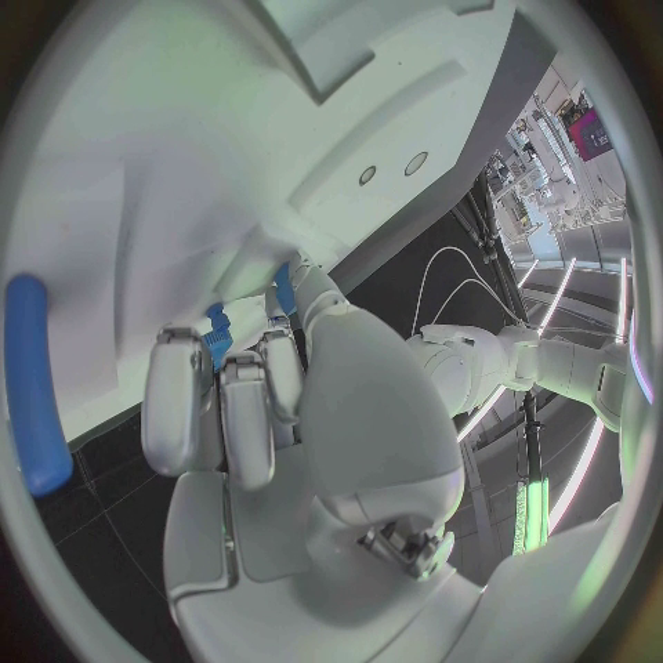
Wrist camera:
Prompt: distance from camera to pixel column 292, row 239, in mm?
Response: Approx. 122 mm.

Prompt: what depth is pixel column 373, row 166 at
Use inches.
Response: Approx. 3.6 in.

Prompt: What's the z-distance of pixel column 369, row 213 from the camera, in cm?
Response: Approx. 15.1 cm.

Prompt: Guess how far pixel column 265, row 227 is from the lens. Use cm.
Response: Approx. 9.6 cm.

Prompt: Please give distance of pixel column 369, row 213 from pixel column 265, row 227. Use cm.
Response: Approx. 9.8 cm.

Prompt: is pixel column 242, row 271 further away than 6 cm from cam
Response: Yes.

